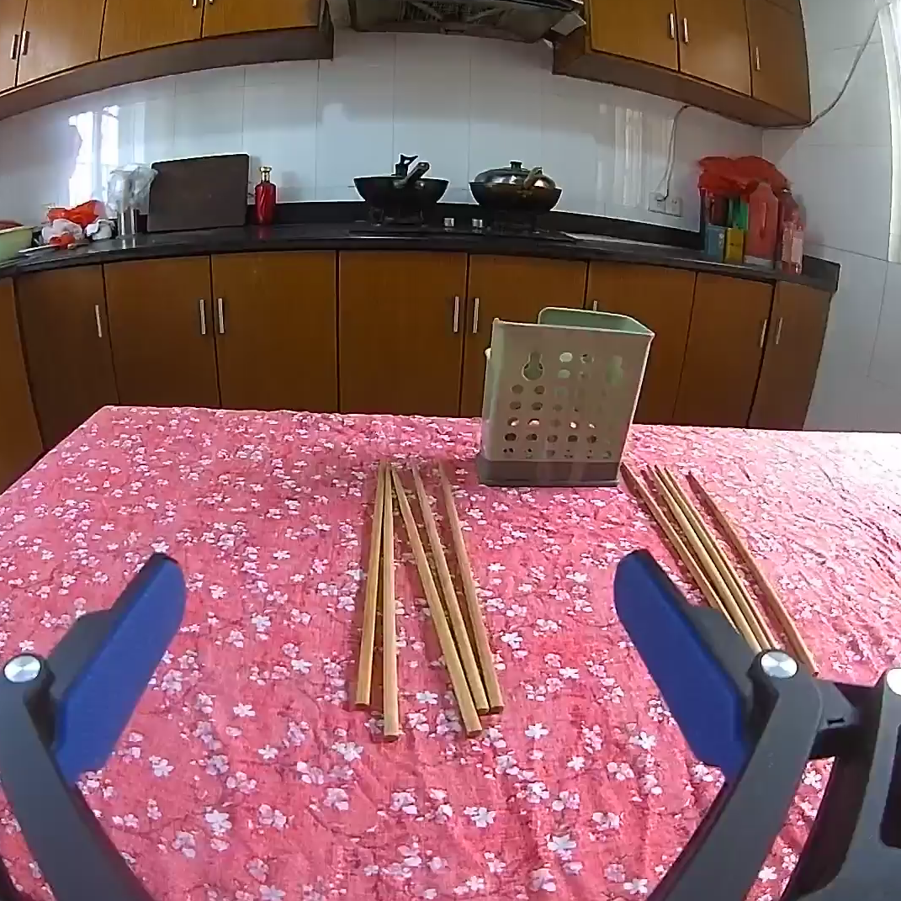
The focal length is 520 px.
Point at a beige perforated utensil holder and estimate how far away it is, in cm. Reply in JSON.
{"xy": [555, 406], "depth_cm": 41.6}
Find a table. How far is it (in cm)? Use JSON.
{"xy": [251, 623], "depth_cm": 28.0}
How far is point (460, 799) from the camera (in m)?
0.182
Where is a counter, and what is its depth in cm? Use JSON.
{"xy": [320, 236], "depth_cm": 145.5}
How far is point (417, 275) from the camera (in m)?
1.479
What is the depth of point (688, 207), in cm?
194.9
